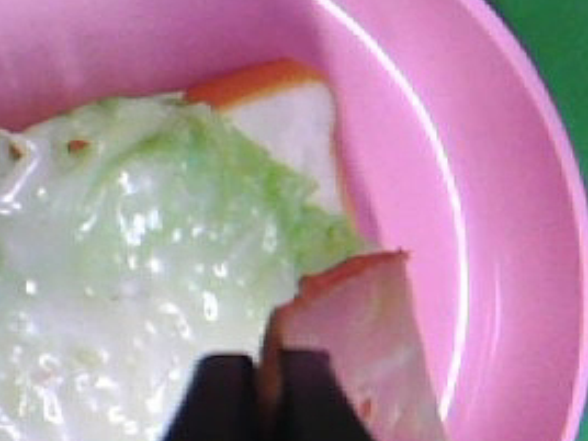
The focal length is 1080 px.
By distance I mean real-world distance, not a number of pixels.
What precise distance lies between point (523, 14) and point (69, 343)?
124 millimetres

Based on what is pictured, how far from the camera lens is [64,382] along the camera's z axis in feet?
0.686

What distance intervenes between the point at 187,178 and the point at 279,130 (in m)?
0.021

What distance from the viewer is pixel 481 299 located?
247 mm

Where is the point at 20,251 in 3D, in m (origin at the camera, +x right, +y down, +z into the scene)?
(-0.049, 0.006, 0.195)

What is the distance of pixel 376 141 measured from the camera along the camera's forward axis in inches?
8.93

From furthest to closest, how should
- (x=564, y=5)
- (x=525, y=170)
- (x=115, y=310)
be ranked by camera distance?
(x=564, y=5) > (x=525, y=170) > (x=115, y=310)

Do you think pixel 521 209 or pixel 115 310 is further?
pixel 521 209

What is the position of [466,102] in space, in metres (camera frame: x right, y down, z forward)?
(0.035, -0.024, 0.222)

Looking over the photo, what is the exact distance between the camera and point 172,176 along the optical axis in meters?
0.201

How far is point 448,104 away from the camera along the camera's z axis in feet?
0.736

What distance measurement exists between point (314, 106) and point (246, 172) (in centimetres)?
1.9

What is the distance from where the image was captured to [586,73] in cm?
25.4

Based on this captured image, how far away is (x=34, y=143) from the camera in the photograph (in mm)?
193

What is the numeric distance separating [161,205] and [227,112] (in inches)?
0.84

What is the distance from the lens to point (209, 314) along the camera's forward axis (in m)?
0.211

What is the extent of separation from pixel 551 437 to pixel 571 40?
9.0cm

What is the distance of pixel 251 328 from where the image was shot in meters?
0.213

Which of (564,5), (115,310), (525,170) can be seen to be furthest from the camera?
(564,5)

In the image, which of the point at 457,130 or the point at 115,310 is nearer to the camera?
the point at 115,310

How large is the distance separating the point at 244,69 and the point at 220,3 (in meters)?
0.014

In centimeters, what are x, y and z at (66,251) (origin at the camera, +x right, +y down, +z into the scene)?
(-4.2, 0.6, 19.7)
